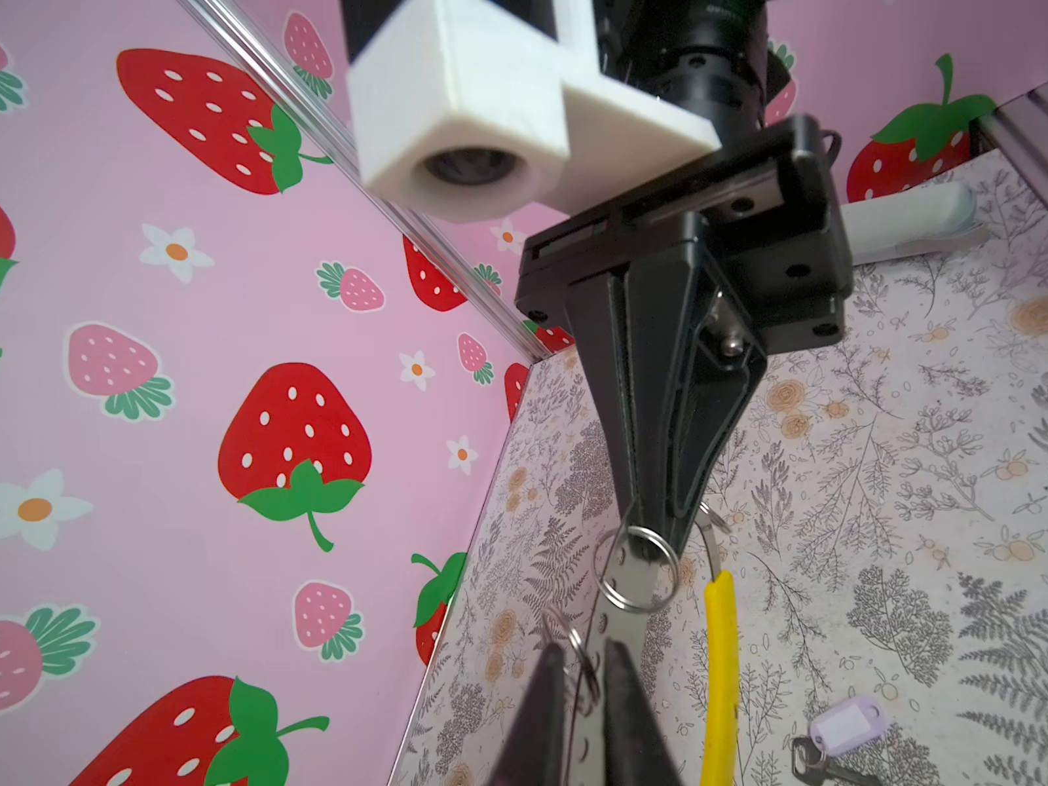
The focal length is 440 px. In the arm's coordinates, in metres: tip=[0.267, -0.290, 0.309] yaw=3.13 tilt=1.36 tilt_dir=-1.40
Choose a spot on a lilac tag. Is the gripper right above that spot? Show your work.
Lilac tag: pixel (851, 724)
Going straight down, the gripper lands: below the picture
Offset right in the picture ≈ -0.013 m
Offset up in the picture ≈ 0.046 m
Picture right, in the arm's axes = (cos(yaw), sin(yaw)) = (cos(3.13), sin(3.13)) = (-1.000, 0.012)
Picture up, in the arm's axes = (-sin(yaw), cos(yaw)) = (-0.012, -1.000)
Move = offset right * picture right + offset up * picture up = -0.013 * (-1.000, 0.012) + 0.046 * (-0.012, -1.000) = (0.012, -0.046) m
Target = tip + move = (0.267, -0.290) + (0.012, -0.046) = (0.279, -0.336) m
Distance to move = sqrt(0.012^2 + (-0.046)^2) = 0.048 m
Lined up (within 0.02 m)? 0.048 >= 0.02, so no
